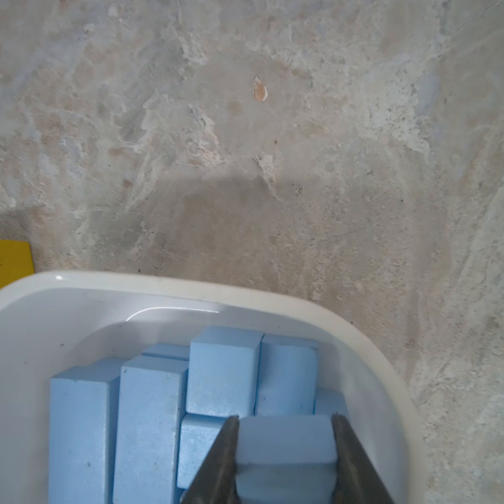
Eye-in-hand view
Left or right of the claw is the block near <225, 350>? Left
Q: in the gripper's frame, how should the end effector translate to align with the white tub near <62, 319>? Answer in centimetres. 10.1 cm to the left, 1.1 cm up
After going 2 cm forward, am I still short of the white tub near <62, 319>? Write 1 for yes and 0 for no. 1
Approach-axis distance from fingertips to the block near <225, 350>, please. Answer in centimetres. 3.6 cm
